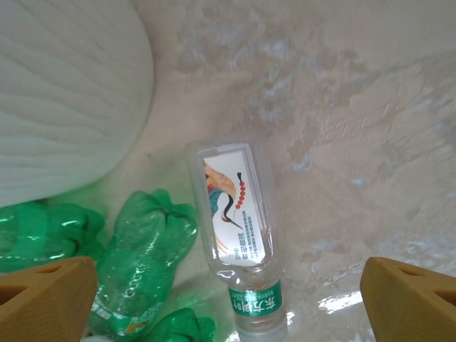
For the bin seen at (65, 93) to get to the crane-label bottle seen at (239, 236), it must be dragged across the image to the right.
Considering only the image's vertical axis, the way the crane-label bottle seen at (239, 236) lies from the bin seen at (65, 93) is down.
